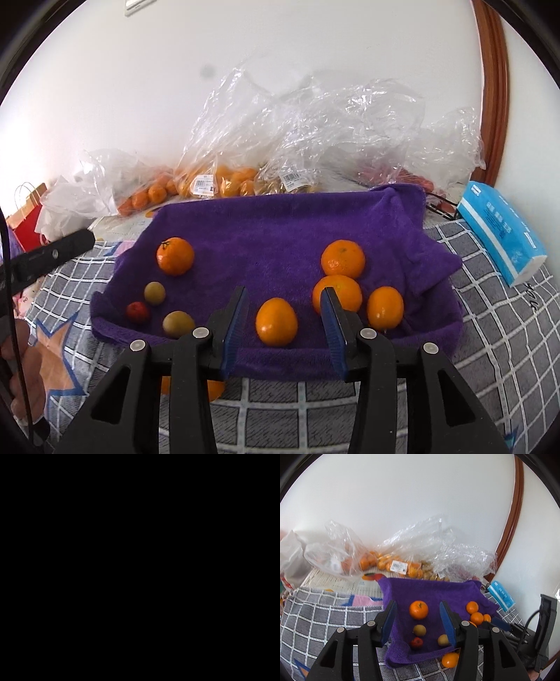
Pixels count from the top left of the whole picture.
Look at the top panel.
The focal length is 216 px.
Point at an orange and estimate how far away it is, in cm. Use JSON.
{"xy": [277, 321], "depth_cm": 14.6}
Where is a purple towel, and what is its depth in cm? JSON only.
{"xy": [280, 227], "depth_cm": 27.2}
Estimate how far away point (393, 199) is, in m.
0.249
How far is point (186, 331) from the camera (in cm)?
14.9
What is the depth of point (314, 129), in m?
0.277
